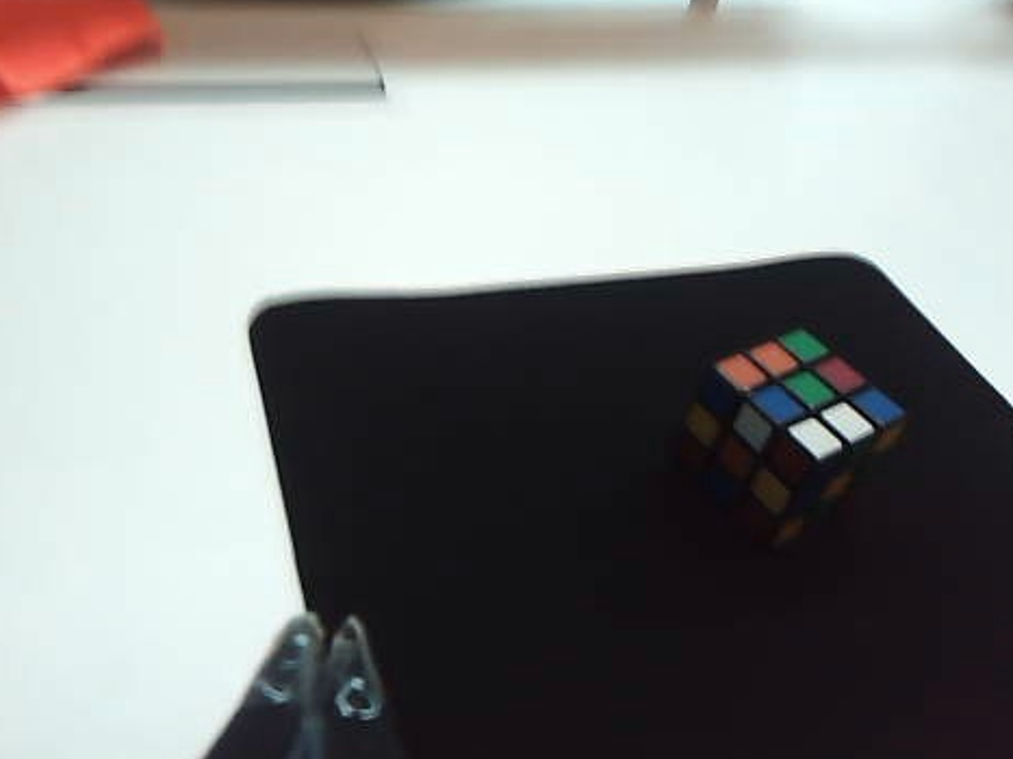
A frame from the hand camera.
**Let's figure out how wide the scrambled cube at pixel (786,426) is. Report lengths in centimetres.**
The real width of the scrambled cube at pixel (786,426) is roughly 7.9 cm.

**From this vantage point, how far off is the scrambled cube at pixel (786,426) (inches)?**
From where the picture was taken, the scrambled cube at pixel (786,426) is about 14.9 in away.

